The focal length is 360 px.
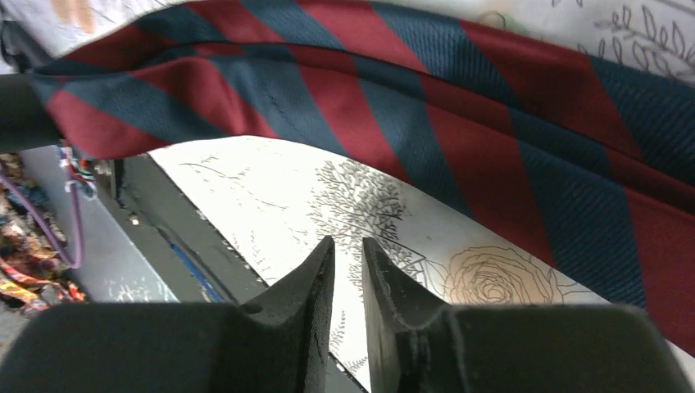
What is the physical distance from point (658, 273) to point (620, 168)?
29 mm

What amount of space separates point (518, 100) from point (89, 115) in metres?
0.173

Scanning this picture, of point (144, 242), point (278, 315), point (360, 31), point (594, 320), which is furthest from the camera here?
point (144, 242)

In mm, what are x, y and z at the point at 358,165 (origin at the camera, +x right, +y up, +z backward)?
(3, 14, -145)

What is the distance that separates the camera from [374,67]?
12.1cm

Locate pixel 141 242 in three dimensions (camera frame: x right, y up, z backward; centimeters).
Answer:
(-19.1, -3.8, -32.0)

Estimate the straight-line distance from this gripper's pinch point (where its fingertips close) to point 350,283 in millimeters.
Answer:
32

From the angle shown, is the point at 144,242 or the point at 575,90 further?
the point at 144,242

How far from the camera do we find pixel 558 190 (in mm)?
96

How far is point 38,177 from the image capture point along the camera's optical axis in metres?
0.484

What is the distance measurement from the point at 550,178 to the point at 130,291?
441mm

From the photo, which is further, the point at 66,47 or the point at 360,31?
the point at 66,47

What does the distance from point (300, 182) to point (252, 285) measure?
9.8 centimetres

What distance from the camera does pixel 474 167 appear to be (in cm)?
10.7

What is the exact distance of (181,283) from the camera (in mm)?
299

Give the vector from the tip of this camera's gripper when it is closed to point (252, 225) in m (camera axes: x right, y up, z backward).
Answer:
(-0.056, 0.004, -0.058)

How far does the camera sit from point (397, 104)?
115 millimetres

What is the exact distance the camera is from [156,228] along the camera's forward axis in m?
0.290

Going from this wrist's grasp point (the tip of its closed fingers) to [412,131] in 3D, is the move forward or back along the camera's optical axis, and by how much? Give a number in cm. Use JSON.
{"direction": "back", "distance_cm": 3.5}

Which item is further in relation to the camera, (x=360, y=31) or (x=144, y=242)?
(x=144, y=242)

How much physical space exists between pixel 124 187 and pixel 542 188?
32.3cm

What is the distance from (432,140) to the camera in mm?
112

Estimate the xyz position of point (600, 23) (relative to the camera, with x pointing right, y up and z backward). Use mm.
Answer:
(61, 43, -85)

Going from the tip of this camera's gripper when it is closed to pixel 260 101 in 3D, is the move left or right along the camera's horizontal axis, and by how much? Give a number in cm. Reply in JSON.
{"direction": "left", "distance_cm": 3.6}

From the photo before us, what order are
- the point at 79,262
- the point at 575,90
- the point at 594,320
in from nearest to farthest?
the point at 594,320 → the point at 575,90 → the point at 79,262

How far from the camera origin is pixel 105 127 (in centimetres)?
15.7

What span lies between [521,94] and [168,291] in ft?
1.090
